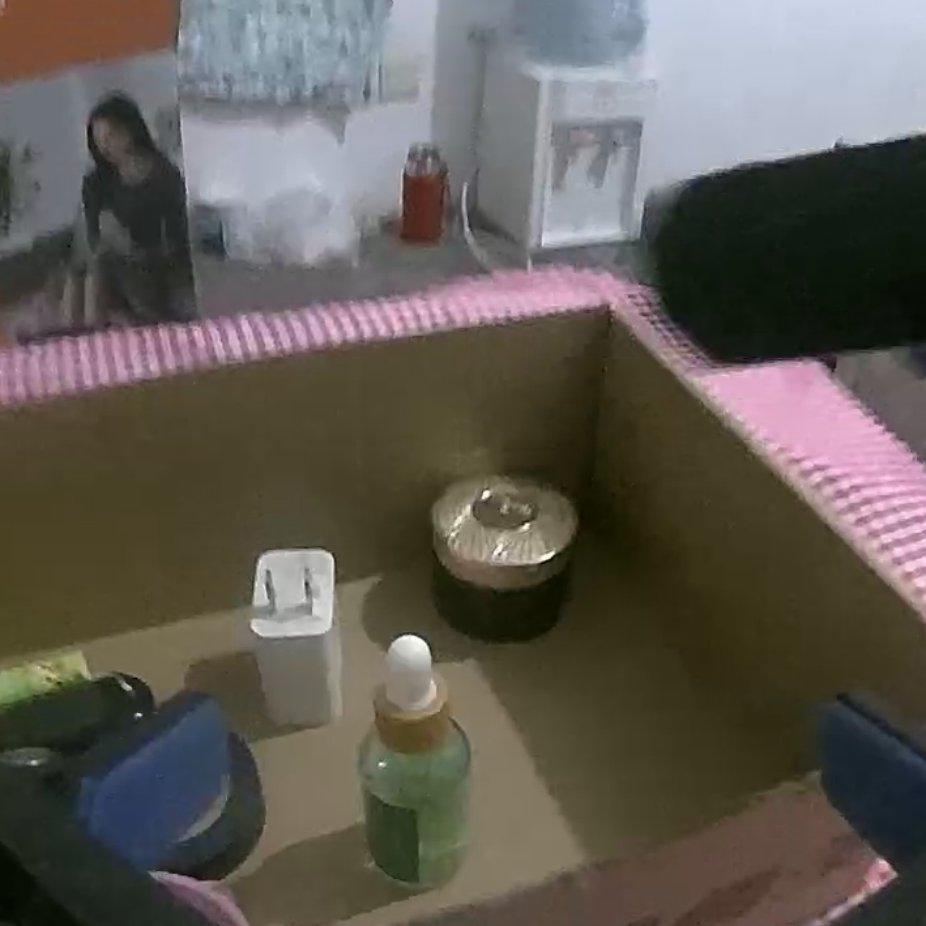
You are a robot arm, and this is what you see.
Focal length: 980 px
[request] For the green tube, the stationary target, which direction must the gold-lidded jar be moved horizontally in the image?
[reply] left
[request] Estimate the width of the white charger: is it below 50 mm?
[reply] yes
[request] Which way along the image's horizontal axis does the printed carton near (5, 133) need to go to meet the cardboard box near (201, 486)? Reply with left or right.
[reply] right
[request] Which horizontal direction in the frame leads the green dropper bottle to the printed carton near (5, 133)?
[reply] left
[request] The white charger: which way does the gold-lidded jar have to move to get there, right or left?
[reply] left
